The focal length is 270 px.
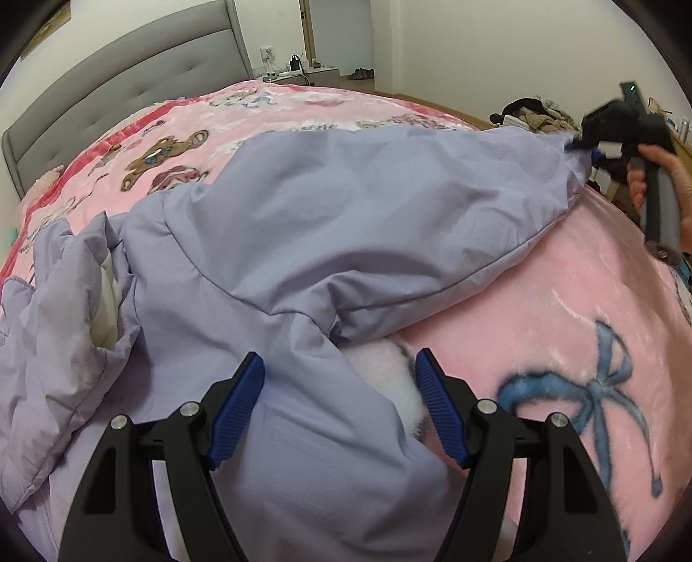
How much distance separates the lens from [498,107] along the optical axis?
1322 mm

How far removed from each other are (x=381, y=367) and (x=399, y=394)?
0.015m

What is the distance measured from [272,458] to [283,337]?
1.99 inches

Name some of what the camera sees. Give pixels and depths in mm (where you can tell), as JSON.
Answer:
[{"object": "pink blanket", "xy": [562, 303], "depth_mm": 130}, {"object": "grey headboard", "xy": [108, 100]}, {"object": "lilac padded jacket", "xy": [303, 225], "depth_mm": 135}]

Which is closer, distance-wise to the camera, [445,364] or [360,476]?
[360,476]

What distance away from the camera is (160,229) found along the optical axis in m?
0.150

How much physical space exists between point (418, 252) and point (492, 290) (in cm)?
5.9

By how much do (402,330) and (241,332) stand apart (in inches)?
3.05

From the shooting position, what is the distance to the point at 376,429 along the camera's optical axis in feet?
0.285

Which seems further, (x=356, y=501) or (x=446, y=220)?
(x=446, y=220)

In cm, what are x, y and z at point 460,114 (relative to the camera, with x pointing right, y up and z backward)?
(93.6, 140.8, -162.9)

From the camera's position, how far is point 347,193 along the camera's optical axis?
146 mm

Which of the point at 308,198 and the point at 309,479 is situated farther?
the point at 308,198

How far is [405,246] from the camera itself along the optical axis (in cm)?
11.9

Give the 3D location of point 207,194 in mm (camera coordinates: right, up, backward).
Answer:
(-87, 62, -148)

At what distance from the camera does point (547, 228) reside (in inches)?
5.89

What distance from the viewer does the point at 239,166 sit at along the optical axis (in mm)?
154

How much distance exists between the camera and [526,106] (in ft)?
2.927
